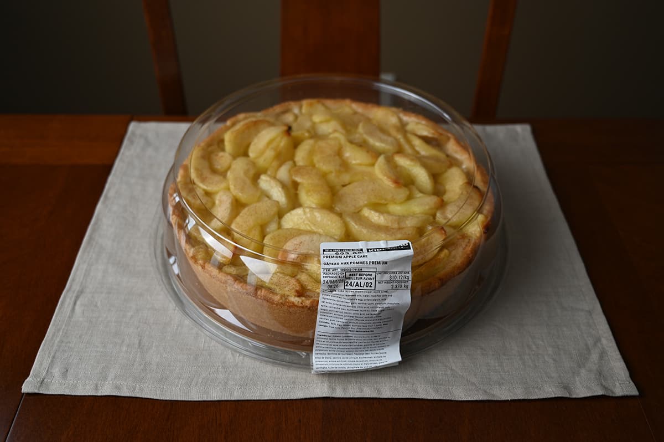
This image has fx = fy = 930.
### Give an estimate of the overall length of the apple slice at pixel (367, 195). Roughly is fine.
6 cm.

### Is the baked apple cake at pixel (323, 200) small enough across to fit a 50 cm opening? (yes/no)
Yes.

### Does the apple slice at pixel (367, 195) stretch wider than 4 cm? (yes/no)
No.

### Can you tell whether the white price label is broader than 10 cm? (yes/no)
No.

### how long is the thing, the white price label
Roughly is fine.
10 cm.

